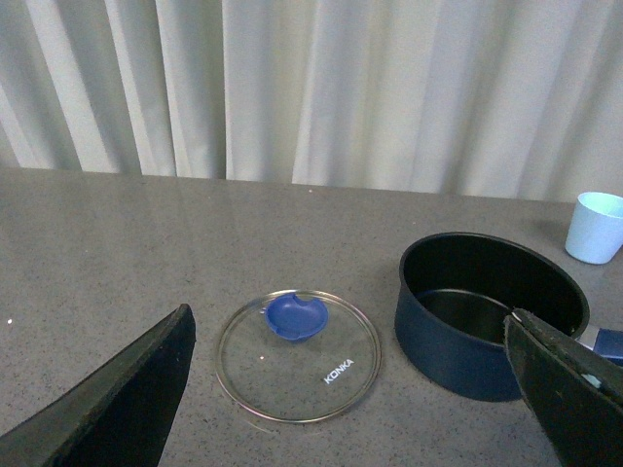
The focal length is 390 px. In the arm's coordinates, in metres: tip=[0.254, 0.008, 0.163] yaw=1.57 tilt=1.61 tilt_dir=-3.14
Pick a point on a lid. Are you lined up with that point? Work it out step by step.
Lid: pixel (297, 354)
Going straight down, the gripper lands: below the image
Error right in the image ≈ -0.016 m
Error up in the image ≈ 0.217 m
Image right, in the arm's axes = (cos(yaw), sin(yaw)) = (cos(1.57), sin(1.57)) = (0.001, 1.000)
Image up, in the arm's axes = (-sin(yaw), cos(yaw)) = (-1.000, 0.001)
Move = error right · image right + error up · image up = -0.016 · (0.001, 1.000) + 0.217 · (-1.000, 0.001) = (-0.217, -0.016) m
Goal = tip + move = (0.254, 0.008) + (-0.217, -0.016) = (0.037, -0.008) m
Length of the move = √((-0.217)² + (-0.016)²) = 0.218 m
Lined up (within 0.02 m)? 0.218 ≥ 0.02, so no
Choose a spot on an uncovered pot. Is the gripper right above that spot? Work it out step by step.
Uncovered pot: pixel (458, 341)
Going straight down, the gripper lands: below the image
Error right in the image ≈ 0.119 m
Error up in the image ≈ 0.165 m
Image right, in the arm's axes = (cos(yaw), sin(yaw)) = (cos(1.57), sin(1.57)) = (0.001, 1.000)
Image up, in the arm's axes = (-sin(yaw), cos(yaw)) = (-1.000, 0.001)
Move = error right · image right + error up · image up = 0.119 · (0.001, 1.000) + 0.165 · (-1.000, 0.001) = (-0.165, 0.119) m
Goal = tip + move = (0.254, 0.008) + (-0.165, 0.119) = (0.089, 0.127) m
Length of the move = √((-0.165)² + 0.119²) = 0.203 m
Lined up (within 0.02 m)? 0.203 ≥ 0.02, so no
